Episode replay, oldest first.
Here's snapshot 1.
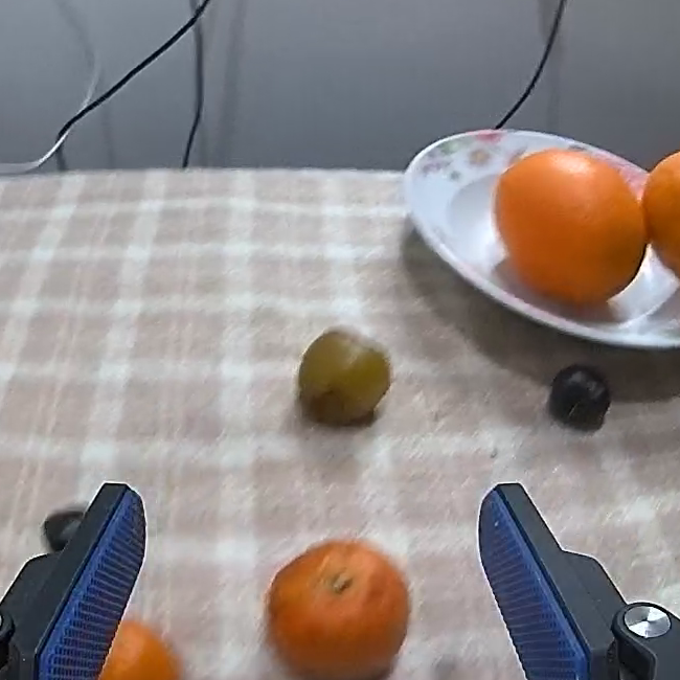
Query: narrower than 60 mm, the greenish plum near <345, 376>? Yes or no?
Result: yes
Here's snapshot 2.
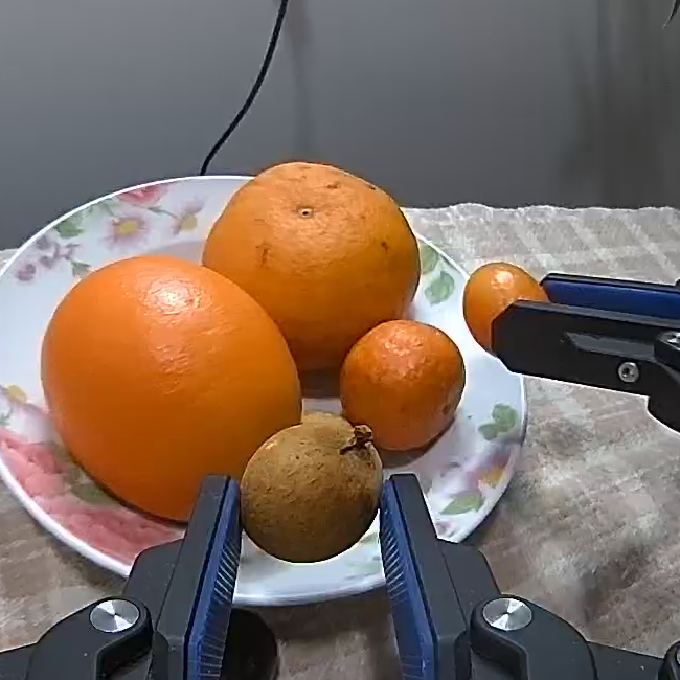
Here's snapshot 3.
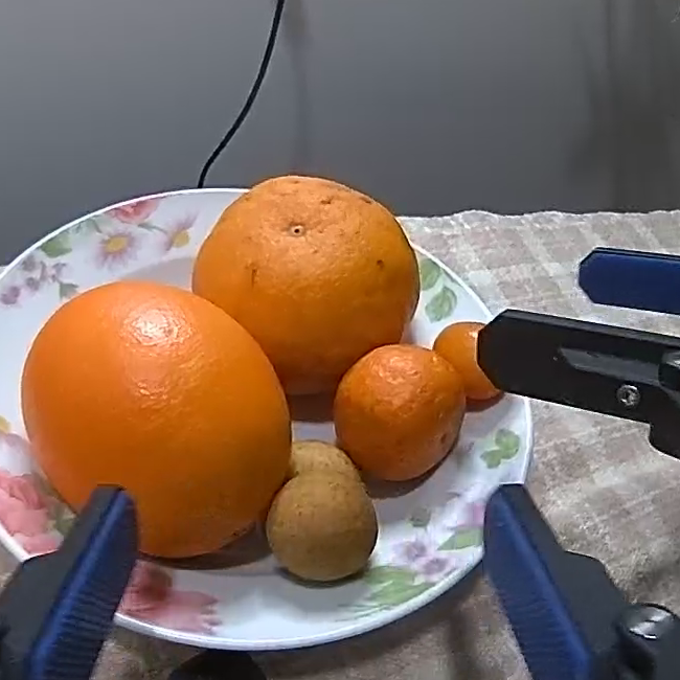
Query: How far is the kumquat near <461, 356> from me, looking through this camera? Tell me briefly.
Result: About 190 mm from the camera.
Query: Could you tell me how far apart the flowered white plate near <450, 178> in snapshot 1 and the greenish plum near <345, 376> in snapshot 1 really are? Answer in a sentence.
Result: It's about 154 mm.
